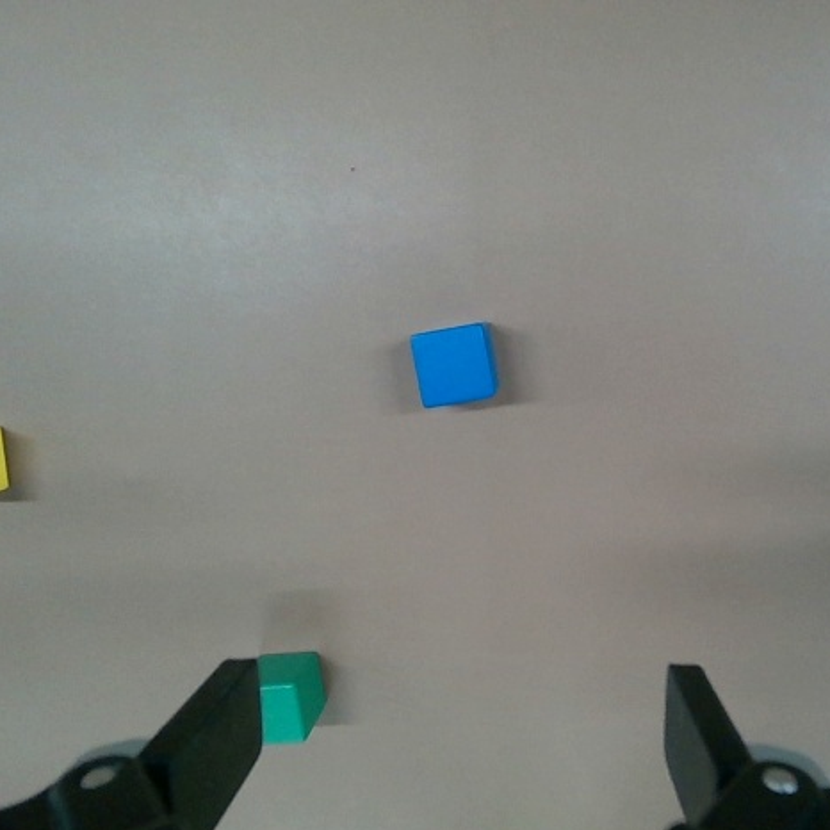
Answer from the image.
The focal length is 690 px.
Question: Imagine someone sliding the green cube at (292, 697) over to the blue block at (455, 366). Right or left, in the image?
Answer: right

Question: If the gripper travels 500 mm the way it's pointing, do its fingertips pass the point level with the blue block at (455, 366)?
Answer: yes

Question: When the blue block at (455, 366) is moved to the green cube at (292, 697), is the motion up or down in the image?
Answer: down

